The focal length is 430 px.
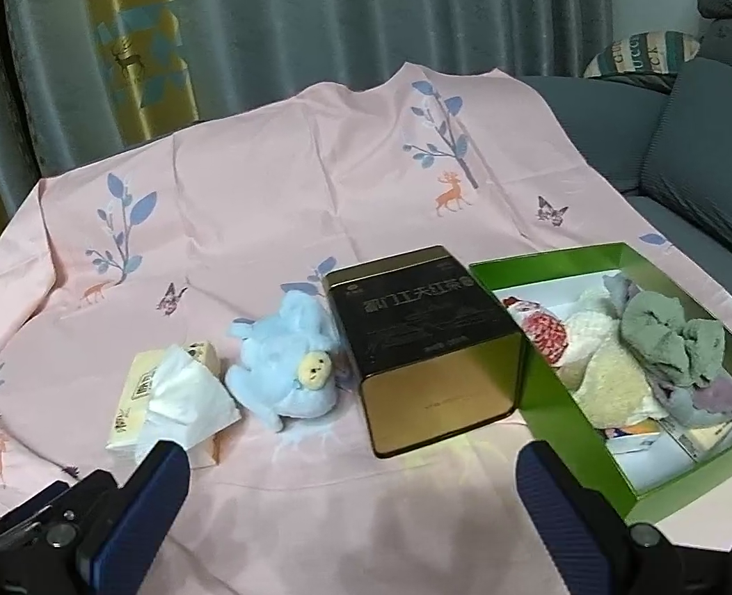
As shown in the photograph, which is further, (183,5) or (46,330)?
(183,5)

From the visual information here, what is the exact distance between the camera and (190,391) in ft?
1.110

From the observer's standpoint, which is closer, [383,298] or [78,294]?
[383,298]

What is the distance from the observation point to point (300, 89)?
3.431ft

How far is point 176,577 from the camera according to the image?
9.46 inches

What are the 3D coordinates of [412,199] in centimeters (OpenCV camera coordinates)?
(7.5, -15.8, 67.5)

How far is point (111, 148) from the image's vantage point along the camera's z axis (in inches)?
39.55

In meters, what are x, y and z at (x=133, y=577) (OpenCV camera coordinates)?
(-0.050, 0.059, 0.067)

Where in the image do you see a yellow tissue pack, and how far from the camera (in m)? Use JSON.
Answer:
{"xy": [161, 392], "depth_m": 0.340}

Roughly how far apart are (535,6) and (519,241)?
39.81 inches

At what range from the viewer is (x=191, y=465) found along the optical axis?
0.327 meters

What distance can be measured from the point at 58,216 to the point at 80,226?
0.059 m

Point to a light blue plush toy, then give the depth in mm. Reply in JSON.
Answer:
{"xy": [286, 364], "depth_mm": 322}

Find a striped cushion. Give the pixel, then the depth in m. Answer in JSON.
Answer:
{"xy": [641, 54], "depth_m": 0.792}

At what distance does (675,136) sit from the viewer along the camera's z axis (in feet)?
2.147

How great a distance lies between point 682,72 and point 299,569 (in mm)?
1087

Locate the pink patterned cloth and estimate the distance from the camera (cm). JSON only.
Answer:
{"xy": [286, 207], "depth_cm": 68.6}

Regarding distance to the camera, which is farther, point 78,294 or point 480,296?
point 78,294

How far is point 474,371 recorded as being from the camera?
0.299 m

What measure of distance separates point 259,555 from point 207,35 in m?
1.126

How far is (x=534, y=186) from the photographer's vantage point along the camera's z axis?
25.39 inches
